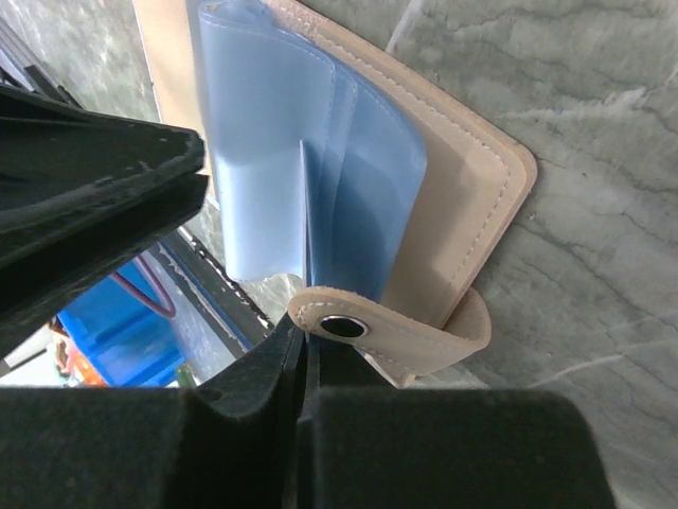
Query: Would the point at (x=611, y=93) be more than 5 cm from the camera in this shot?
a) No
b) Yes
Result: b) Yes
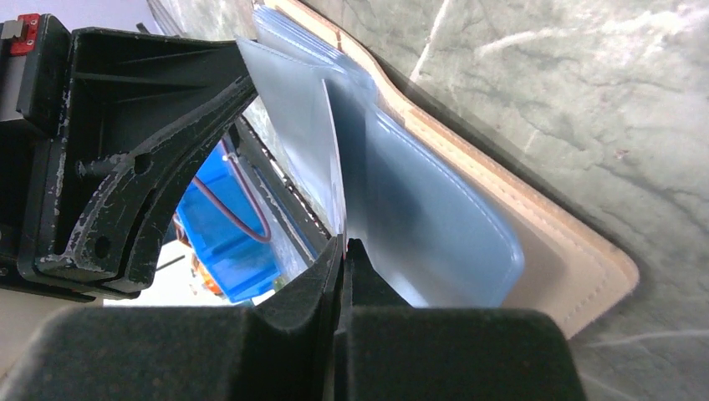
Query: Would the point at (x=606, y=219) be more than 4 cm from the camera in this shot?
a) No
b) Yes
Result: b) Yes
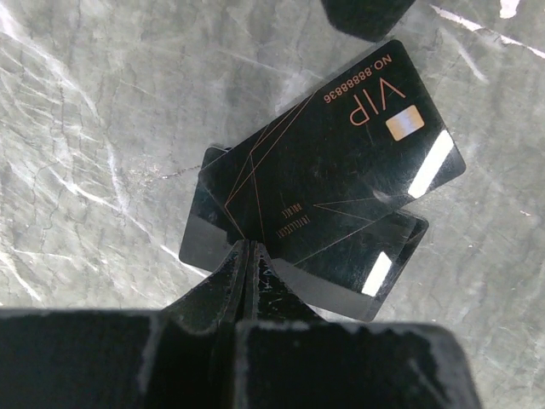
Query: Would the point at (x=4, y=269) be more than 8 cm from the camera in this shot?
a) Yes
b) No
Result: a) Yes
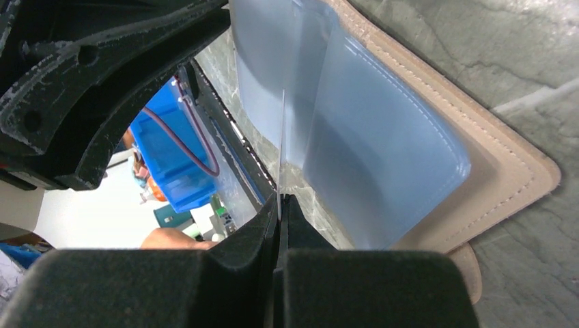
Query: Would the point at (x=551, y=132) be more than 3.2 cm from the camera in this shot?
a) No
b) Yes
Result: b) Yes
